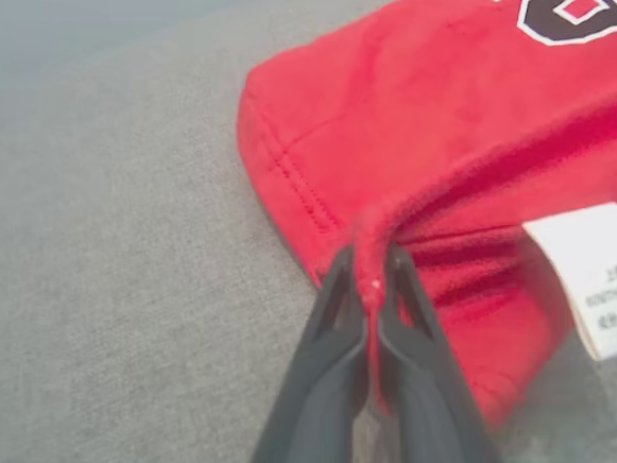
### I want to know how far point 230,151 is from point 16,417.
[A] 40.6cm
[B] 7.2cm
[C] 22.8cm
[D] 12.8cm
D

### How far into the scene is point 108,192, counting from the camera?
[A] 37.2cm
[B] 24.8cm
B

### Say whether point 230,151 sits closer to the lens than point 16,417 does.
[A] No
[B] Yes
A

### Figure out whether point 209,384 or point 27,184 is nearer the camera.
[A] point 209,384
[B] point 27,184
A

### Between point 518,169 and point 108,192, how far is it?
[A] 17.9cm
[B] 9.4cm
A

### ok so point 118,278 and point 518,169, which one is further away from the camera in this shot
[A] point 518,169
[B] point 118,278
B

